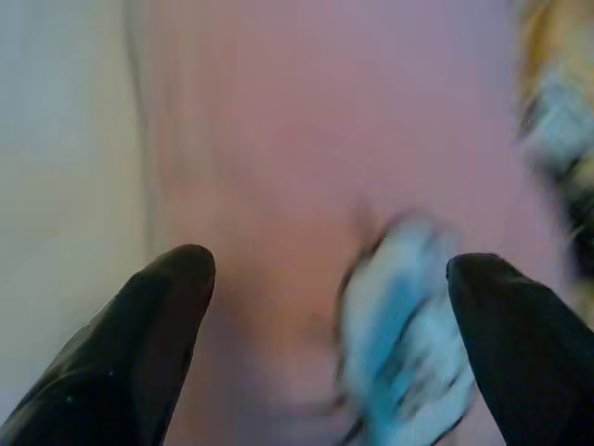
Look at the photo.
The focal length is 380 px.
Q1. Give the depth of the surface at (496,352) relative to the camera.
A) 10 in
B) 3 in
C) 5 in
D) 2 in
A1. B

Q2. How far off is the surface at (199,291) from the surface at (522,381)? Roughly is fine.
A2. 3 in

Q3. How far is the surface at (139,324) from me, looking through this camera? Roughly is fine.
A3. 3 in

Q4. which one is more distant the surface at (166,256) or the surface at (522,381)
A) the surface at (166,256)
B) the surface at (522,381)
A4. A

